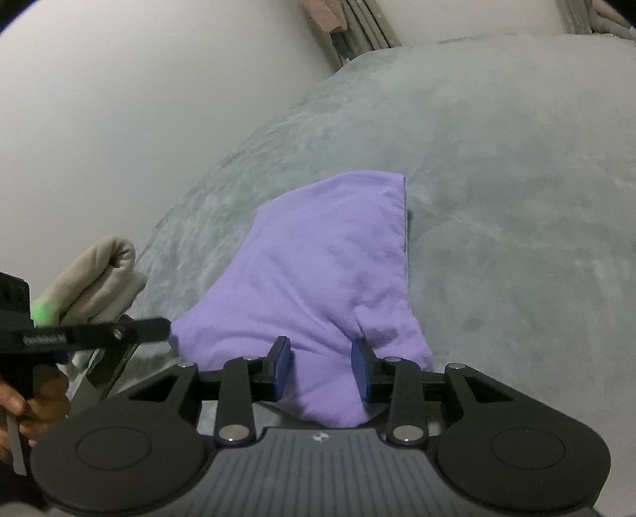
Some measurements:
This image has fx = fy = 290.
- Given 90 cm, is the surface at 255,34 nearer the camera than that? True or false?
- false
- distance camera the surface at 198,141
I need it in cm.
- 128.5 cm
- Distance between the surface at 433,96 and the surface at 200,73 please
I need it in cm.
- 139.4 cm
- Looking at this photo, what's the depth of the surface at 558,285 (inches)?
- 5.0 in
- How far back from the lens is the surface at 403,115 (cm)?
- 39.1 cm
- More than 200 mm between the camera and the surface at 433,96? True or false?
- true
